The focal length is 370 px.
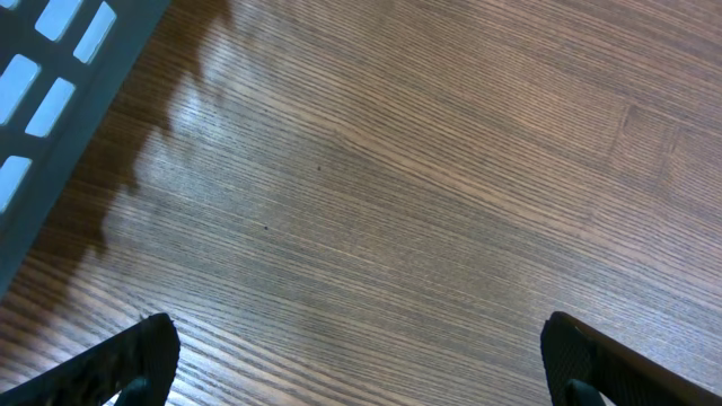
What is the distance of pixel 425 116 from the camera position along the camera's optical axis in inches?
8.65

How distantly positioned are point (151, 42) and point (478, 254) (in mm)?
226

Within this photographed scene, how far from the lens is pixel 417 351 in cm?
21.0

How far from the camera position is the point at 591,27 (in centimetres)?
23.3

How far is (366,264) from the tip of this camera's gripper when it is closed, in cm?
11.6

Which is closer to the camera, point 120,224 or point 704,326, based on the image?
point 120,224

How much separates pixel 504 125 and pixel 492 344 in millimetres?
132

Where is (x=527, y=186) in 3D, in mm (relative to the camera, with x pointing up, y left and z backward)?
(11, -101, -223)

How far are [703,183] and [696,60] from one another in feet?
0.267

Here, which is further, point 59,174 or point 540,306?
point 540,306

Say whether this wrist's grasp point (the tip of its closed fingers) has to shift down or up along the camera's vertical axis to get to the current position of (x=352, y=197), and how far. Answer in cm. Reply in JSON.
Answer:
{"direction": "up", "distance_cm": 3.7}

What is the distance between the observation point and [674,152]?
0.764 ft

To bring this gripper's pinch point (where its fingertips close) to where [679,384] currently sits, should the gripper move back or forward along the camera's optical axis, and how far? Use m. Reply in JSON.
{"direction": "back", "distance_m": 0.034}

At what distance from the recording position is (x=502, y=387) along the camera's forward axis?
0.213 m

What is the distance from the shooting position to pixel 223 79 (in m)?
0.210

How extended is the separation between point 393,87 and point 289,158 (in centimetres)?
7.5

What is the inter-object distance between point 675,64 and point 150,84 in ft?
1.073

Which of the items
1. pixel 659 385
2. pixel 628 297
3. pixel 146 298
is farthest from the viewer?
pixel 628 297

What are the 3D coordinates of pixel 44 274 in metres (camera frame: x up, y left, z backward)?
(-0.038, 0.171, -0.195)

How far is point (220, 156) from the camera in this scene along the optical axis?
20.7 centimetres

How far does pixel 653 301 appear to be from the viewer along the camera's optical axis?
225 mm

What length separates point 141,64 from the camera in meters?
0.206

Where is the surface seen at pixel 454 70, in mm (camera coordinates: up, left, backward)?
(82, -56, -223)

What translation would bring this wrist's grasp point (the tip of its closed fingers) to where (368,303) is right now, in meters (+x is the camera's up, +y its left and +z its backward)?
(-0.023, -0.005, -0.114)

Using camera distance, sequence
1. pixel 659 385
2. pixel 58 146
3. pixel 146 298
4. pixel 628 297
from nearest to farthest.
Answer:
pixel 659 385 < pixel 58 146 < pixel 146 298 < pixel 628 297

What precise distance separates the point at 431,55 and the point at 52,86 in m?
0.188

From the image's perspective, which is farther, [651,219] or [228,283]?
[651,219]
